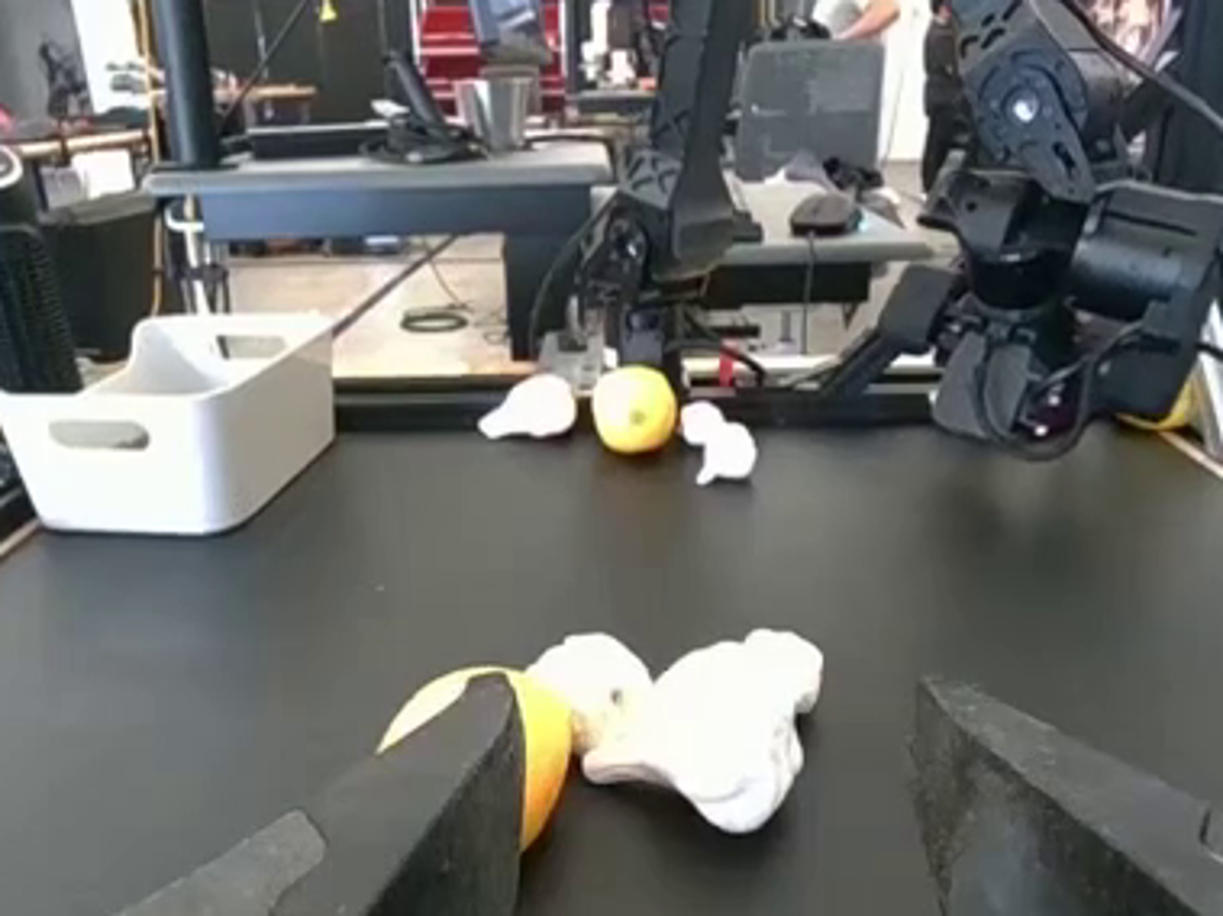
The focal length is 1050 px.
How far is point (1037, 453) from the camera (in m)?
0.613
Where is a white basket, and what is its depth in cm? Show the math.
Pixel: (159, 453)
Edges: (5, 431), (331, 421)
Size in pixels = √((331 − 5)² + (431 − 421)²) = 326 px
Physical size ≈ 19.8 cm
Depth = focal length × physical size / size in pixels = 1050 × 19.8 / 326 = 63.8 cm
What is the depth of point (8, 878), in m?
0.341
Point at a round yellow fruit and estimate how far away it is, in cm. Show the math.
Pixel: (634, 401)
Edges: (634, 366), (634, 453)
Size in pixels = 453 − 366 = 87 px
Physical size ≈ 5.8 cm
Depth = focal length × physical size / size in pixels = 1050 × 5.8 / 87 = 70.0 cm
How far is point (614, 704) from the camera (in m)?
0.374
